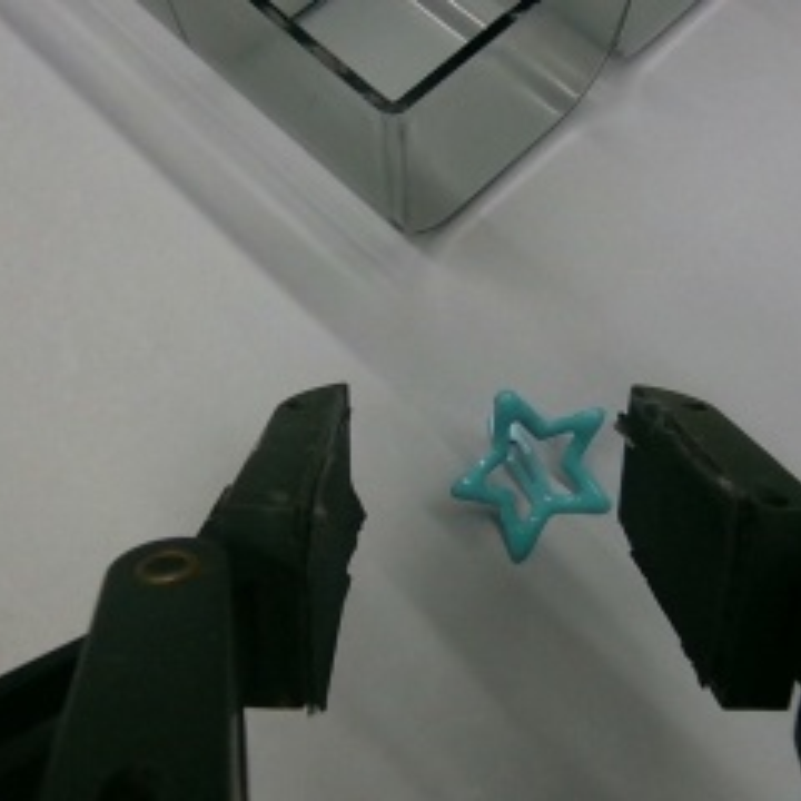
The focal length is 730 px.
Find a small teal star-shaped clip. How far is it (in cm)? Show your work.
Pixel: (582, 498)
Edge pixels: (492, 507), (599, 411)
Apparent span = √((599 - 492)² + (507 - 411)²) = 144 px
Actual span ≈ 2.5 cm
Depth = focal length × actual span / apparent span = 730 × 2.5 / 144 = 12.7 cm
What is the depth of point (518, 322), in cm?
14.0
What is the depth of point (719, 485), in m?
0.07
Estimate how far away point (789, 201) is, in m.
0.15
